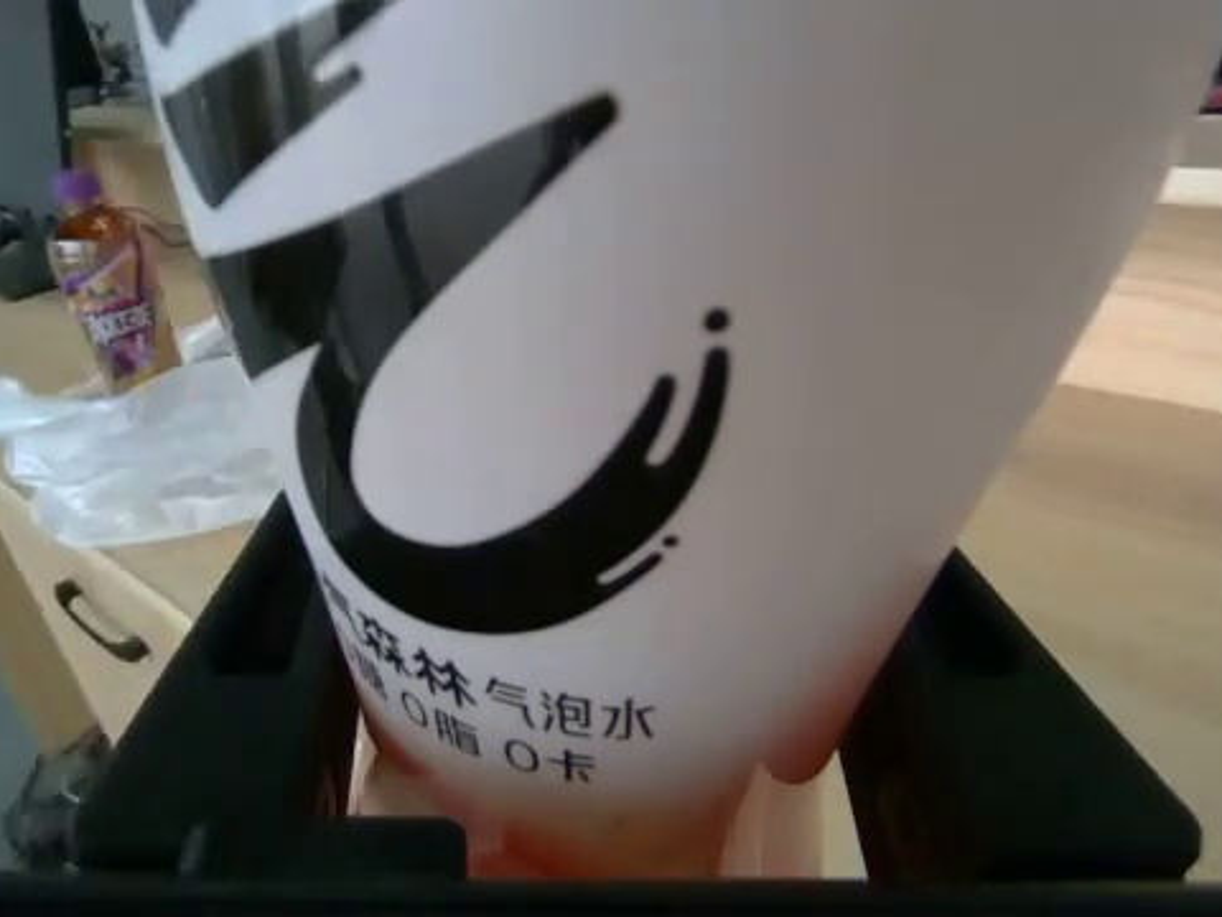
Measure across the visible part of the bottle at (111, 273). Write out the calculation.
Physical size ~ 5.9 cm
Opposite edges: (68, 293), (149, 256)
Size in the image = sqrt((149 - 68)**2 + (293 - 256)**2) = 89 px
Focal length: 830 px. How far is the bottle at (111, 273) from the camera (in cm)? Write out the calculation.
Distance = focal length * physical size / size in the image = 830 * 5.9 / 89 = 55.0 cm
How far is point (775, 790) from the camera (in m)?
0.08
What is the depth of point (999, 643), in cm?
8.4
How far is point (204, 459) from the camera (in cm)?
52.5
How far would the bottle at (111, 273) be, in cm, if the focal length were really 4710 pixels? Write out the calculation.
Distance = focal length * physical size / size in the image = 4710 * 5.9 / 89 = 312.2 cm
